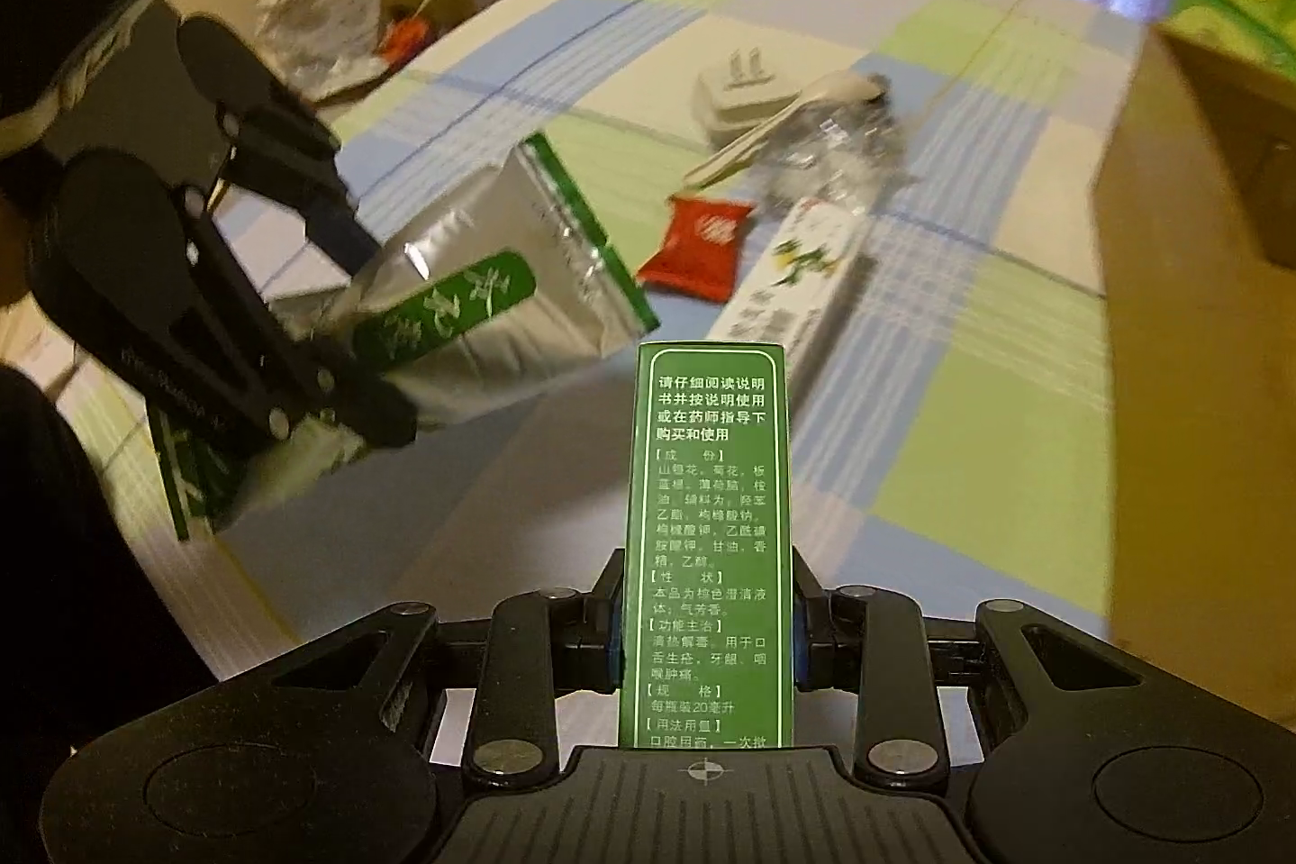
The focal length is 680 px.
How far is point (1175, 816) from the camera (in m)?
0.041
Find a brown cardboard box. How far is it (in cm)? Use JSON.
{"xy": [1247, 337], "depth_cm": 15.4}
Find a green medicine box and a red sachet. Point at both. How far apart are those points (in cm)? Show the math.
Green medicine box: pixel (711, 535), depth ≈ 11.0 cm
Red sachet: pixel (702, 238), depth ≈ 32.6 cm
Offset in the image plane ≈ 10.2 cm
Depth offset = 32.6 - 11.0 = 21.6 cm
Straight-line distance = sqrt(offset in the image plane^2 + depth offset^2) = sqrt(10.2^2 + 21.6^2) = 23.9 cm
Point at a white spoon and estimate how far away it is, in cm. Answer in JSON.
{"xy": [779, 121], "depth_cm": 37.8}
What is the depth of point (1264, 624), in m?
0.118
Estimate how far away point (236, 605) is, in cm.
24.2
